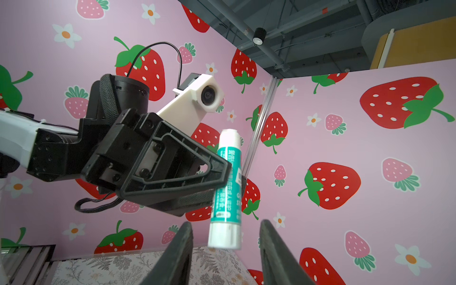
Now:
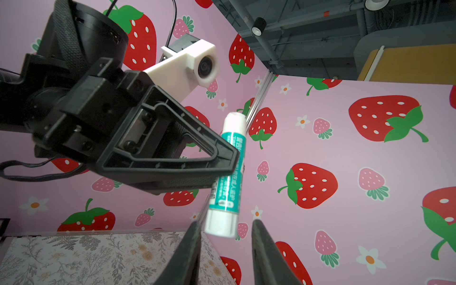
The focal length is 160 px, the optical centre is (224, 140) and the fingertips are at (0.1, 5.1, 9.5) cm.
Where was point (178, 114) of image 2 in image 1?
[180, 140]
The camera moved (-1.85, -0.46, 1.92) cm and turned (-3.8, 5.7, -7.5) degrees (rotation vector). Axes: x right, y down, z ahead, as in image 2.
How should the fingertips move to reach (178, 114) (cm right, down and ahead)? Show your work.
Match in image 1: (180, 140)
Lens distortion: small
With the camera's turn undone = (180, 140) rotated by (3.8, -5.7, 7.5) degrees = (163, 122)
Parallax in x = 163 − 178 = -15 px
Pixels from centre = 163 − 224 = -61 px
Depth = (focal length × move right − pixels from centre × move ahead) / parallax = (160 × (-1.85) − (-61) × 1.92) / (-15) = (-296 − (-117.12)) / (-15) = -178.88 / (-15) = 11.9 cm
Right of the camera = (x − centre x) × depth / focal length = (178 − 224) × 11.9 / 160 = -3.4 cm
Down from the camera = (y − centre y) × depth / focal length = (114 − 140) × 11.9 / 160 = -1.9 cm
From the fingertips = (right, down, depth) − fingertips = (-3.4, -1.9, 11.9) − (0.1, 5.1, 9.5) = (-3.5, -7.0, 2.4) cm
Is that point where the fingertips would close? no
